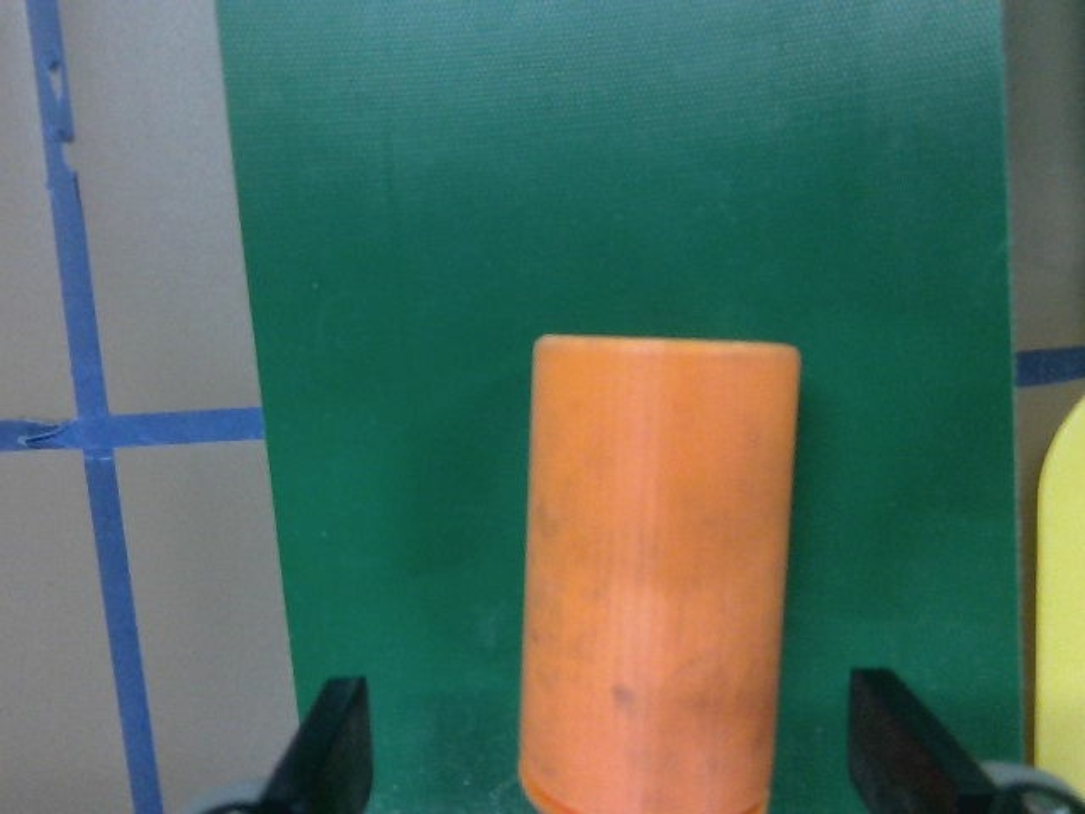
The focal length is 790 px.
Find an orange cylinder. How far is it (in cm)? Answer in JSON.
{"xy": [662, 436], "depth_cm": 12.4}
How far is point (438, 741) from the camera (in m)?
0.167
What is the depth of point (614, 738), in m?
0.130
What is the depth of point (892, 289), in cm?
15.0
